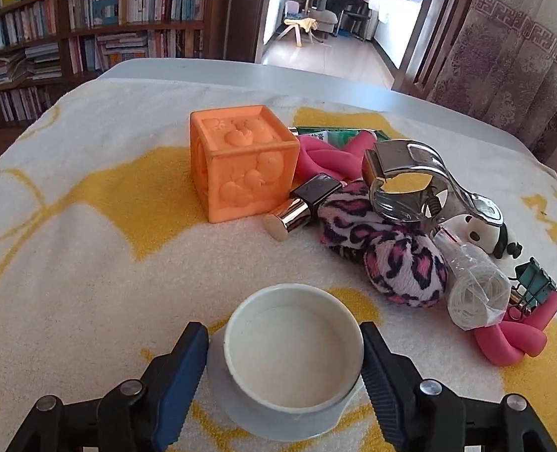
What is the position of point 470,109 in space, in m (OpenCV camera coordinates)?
(0.406, -0.256, 0.529)

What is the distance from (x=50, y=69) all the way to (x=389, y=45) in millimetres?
3544

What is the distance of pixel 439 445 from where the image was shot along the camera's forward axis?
0.160 feet

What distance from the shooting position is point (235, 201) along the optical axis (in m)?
0.185

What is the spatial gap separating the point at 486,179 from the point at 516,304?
202 mm

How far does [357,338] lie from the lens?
0.105 metres

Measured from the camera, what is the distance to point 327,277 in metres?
0.172

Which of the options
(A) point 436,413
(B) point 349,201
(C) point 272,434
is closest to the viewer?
(A) point 436,413

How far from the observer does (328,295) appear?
0.115 m

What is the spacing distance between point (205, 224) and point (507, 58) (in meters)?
0.637

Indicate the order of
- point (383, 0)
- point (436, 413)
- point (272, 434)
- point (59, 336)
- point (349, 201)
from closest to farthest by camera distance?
1. point (436, 413)
2. point (272, 434)
3. point (59, 336)
4. point (349, 201)
5. point (383, 0)

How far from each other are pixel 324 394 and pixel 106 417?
2.81 inches

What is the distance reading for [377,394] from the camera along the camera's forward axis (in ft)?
0.277

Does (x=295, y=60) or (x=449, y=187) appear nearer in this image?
(x=449, y=187)

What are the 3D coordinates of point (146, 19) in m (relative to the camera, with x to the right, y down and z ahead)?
(-0.577, -0.921, 1.034)

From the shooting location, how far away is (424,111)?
1.384 ft

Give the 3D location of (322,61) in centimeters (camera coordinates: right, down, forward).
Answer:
(43.0, -163.8, 271.6)

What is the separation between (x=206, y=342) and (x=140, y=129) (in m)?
0.222

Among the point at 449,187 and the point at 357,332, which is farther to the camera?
the point at 449,187

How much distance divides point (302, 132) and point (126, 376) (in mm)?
224

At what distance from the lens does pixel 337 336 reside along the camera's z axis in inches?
4.36

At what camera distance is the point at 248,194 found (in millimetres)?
186

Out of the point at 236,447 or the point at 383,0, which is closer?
the point at 236,447
